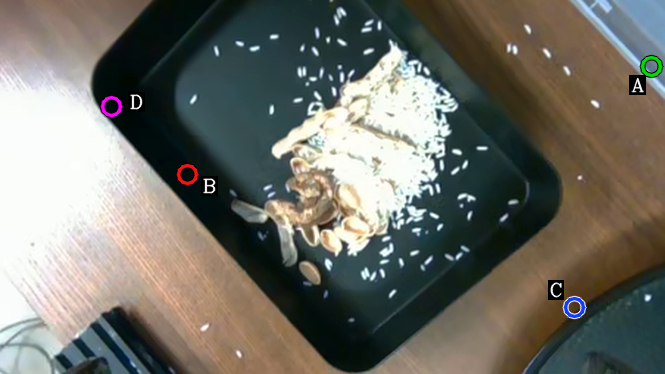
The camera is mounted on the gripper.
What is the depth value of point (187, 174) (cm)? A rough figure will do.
35
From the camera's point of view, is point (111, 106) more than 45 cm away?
No
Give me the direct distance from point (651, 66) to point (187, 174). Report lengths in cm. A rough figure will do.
32
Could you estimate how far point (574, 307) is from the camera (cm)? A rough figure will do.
32
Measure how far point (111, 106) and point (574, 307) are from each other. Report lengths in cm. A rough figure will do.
35
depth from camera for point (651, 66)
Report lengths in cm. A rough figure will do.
30
